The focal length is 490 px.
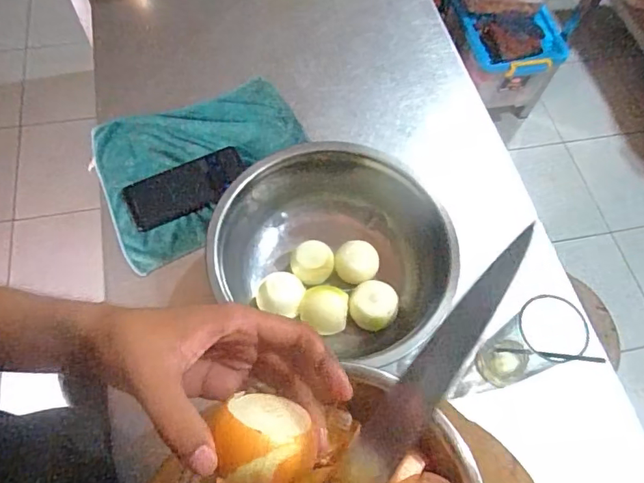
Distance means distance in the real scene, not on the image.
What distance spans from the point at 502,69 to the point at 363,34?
85.5 centimetres

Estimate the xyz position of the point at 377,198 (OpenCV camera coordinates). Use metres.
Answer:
(0.074, -0.058, 0.654)

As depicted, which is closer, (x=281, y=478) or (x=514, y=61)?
(x=281, y=478)

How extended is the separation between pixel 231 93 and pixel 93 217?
1.08 metres

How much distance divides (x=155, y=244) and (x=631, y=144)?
1805mm

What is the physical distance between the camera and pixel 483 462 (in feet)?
1.56

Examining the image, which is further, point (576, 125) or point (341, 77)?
point (576, 125)

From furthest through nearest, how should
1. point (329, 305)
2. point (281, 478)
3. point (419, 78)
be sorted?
point (419, 78) → point (329, 305) → point (281, 478)

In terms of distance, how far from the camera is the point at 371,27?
34.77 inches

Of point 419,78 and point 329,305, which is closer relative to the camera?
point 329,305

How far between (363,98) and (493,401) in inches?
19.66

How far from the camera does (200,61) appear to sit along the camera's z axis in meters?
0.81

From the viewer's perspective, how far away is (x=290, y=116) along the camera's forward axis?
0.77 meters

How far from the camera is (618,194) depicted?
1.79 m

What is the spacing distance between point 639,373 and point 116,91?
1.57m

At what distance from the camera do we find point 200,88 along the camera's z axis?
0.79 m

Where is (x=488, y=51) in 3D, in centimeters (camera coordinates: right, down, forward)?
(54.7, -62.5, 161.7)

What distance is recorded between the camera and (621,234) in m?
1.72

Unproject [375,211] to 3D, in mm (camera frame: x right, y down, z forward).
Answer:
(73, -41, 664)

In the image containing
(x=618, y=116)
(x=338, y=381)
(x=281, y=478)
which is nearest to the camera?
(x=281, y=478)

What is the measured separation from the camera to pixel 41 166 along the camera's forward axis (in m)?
1.80

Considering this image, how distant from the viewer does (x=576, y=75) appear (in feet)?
6.02

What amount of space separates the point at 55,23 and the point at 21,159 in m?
0.65
